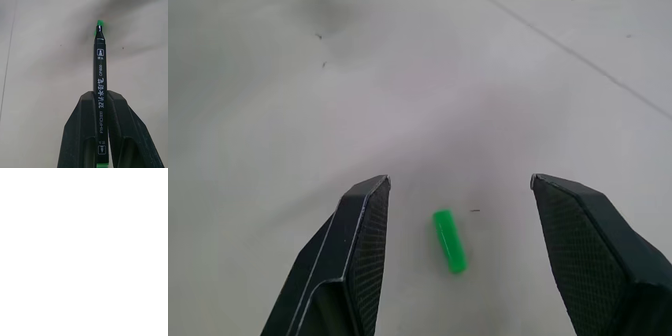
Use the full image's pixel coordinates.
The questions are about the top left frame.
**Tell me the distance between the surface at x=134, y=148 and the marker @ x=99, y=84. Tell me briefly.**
Somewhere around 4.7 cm.

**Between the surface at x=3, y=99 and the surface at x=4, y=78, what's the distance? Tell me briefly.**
Just about 4.8 cm.

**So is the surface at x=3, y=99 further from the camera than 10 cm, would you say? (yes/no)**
yes

